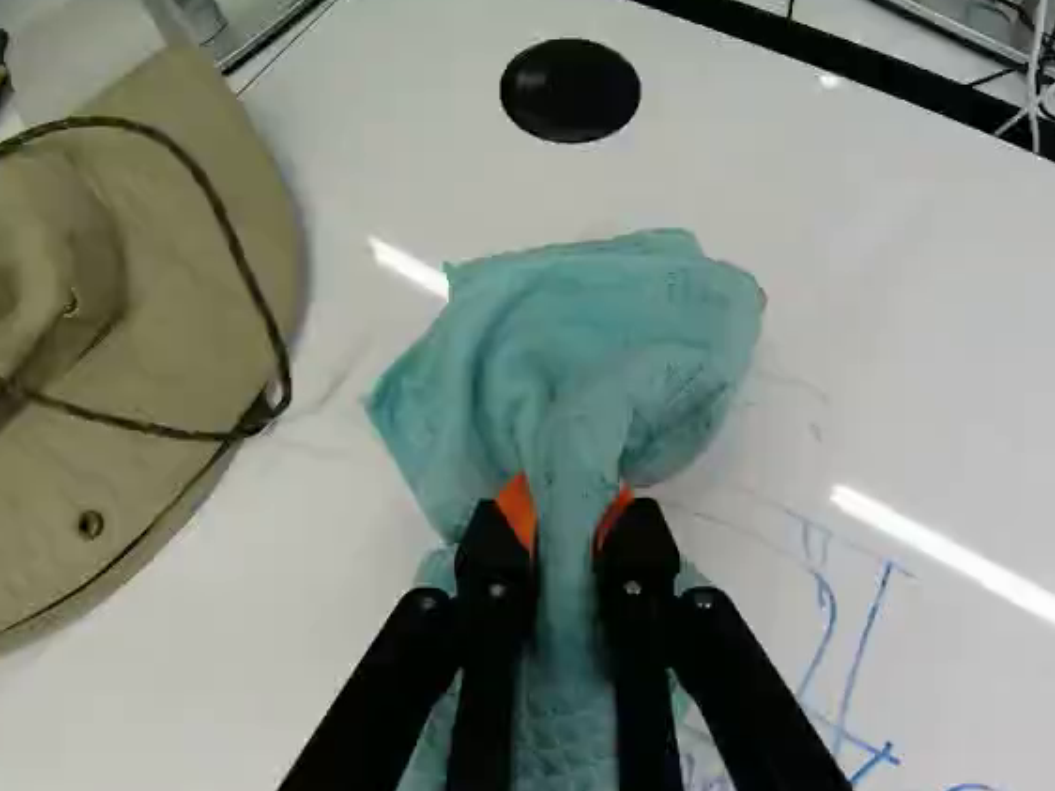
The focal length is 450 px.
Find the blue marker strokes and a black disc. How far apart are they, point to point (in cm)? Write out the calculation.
Blue marker strokes: pixel (855, 666), depth ≈ 18.7 cm
Black disc: pixel (571, 89), depth ≈ 28.5 cm
Difference in the image plane ≈ 33.5 cm
Depth difference = 28.5 - 18.7 = 9.8 cm
Distance = sqrt(difference in the image plane^2 + depth difference^2) = sqrt(33.5^2 + 9.8^2) = 34.9 cm
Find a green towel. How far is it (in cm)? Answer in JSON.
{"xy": [592, 346], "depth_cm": 15.0}
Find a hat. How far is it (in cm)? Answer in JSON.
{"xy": [113, 301], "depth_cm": 20.7}
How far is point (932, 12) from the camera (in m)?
0.289
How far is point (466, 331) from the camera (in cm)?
15.4
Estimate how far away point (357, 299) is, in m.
0.240
